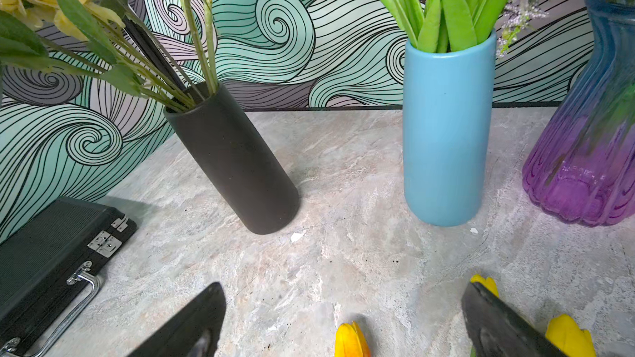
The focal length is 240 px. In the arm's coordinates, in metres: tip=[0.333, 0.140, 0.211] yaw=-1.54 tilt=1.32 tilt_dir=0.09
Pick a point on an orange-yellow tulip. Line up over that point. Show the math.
Orange-yellow tulip: pixel (351, 350)
Spot straight below the gripper: below the picture
Error right in the picture ≈ -0.033 m
Error up in the picture ≈ 0.022 m
Picture right, in the arm's axes = (cos(yaw), sin(yaw)) = (cos(-1.54), sin(-1.54)) = (0.031, -1.000)
Picture up, in the arm's axes = (-sin(yaw), cos(yaw)) = (1.000, 0.031)
Move = error right × picture right + error up × picture up = -0.033 × (0.031, -1.000) + 0.022 × (1.000, 0.031) = (0.021, 0.034) m
Goal = tip + move = (0.333, 0.140) + (0.021, 0.034) = (0.354, 0.174) m
Length of the move = √(0.021² + 0.034²) = 0.040 m
Lined up before the move (within 0.02 m)? 0.040 ≥ 0.02, so no
